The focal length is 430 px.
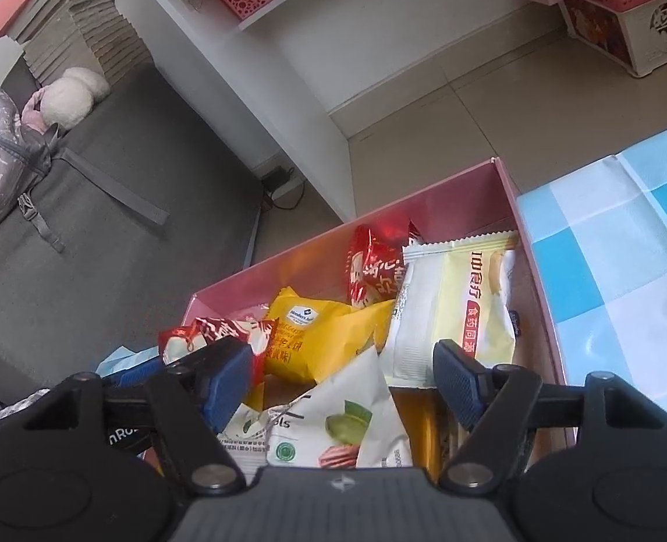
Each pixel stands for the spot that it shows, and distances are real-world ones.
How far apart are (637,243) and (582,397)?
156mm

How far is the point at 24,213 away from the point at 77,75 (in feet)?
1.150

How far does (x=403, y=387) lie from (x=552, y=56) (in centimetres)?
103.4

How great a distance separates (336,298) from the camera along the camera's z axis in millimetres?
299

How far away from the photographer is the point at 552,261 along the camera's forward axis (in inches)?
8.44

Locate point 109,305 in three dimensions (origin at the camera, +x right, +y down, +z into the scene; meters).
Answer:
(-0.335, 0.055, 0.588)

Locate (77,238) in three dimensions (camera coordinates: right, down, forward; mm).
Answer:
(-388, -45, 574)

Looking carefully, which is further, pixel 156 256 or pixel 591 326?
pixel 156 256

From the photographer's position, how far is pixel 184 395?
0.082 meters

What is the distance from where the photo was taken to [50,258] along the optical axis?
0.520m

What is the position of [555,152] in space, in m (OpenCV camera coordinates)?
(0.405, -0.213, 0.697)

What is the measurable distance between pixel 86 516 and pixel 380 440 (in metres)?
0.114

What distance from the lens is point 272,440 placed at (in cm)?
14.1

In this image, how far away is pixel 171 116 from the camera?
0.905 m

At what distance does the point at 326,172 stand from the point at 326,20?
41.9cm

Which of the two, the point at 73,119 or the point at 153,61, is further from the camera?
the point at 153,61

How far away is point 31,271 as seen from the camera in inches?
19.08

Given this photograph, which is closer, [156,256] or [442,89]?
[156,256]

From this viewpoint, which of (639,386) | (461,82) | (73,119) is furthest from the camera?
(461,82)

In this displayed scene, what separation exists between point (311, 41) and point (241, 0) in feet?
0.869

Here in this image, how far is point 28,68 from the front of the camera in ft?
2.363

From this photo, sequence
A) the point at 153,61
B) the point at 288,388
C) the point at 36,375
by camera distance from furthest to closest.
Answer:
the point at 153,61
the point at 36,375
the point at 288,388

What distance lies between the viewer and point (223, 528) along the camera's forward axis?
0.047 m
